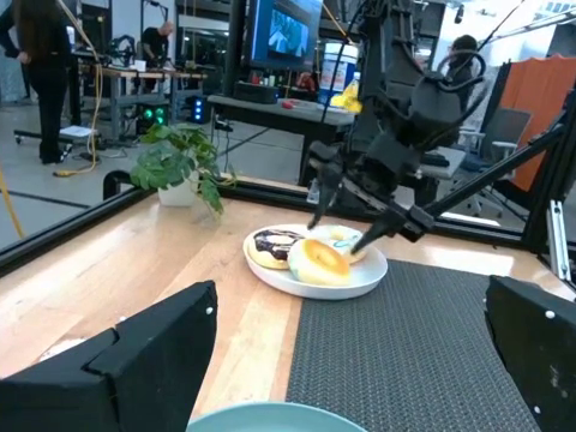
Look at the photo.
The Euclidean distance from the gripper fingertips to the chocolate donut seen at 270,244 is 0.411 m.
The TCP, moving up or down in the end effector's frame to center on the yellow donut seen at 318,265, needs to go 0.161 m down.
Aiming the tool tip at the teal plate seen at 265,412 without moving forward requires 0.045 m left and 0.171 m down.
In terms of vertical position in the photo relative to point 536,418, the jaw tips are further up.
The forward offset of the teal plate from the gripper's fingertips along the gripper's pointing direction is 0.119 m.
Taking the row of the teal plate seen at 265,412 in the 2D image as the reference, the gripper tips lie above it.
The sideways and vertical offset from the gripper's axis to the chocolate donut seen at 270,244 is 0.067 m left and 0.150 m down.
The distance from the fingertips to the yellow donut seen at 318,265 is 0.371 m.
